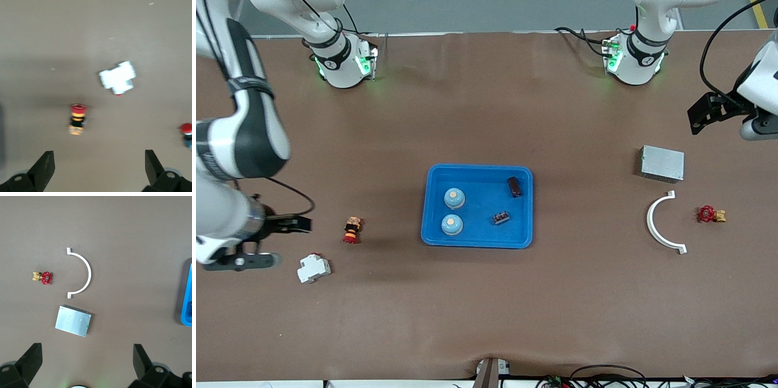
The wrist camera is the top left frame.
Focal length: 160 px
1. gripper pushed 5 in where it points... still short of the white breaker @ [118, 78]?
yes
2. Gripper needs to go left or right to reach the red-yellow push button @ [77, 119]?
left
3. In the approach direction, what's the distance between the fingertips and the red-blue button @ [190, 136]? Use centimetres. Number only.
26.8
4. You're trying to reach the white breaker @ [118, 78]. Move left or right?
right
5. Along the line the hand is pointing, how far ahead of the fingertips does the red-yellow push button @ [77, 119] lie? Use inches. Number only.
9.4
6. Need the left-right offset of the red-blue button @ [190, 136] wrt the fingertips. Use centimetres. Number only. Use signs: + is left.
-24.6
